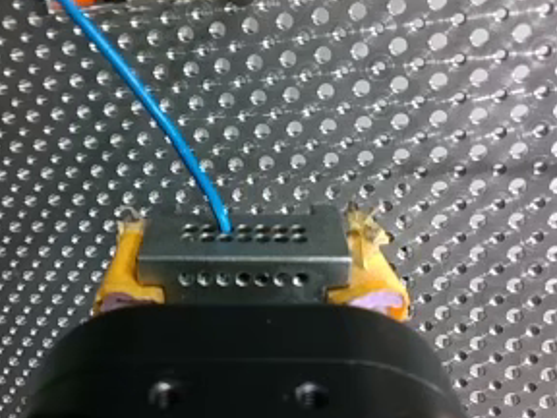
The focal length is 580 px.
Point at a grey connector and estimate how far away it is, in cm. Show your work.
Position in the image: (240, 248)
Edges: (138, 266), (346, 252)
Size in pixels = sqrt((346 - 138)**2 + (266 - 252)**2) = 208 px
Physical size ~ 4.2 cm
Depth = focal length * physical size / size in pixels = 580 * 4.2 / 208 = 11.7 cm
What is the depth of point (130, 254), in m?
0.12
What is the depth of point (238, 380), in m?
0.08
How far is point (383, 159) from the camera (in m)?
0.34
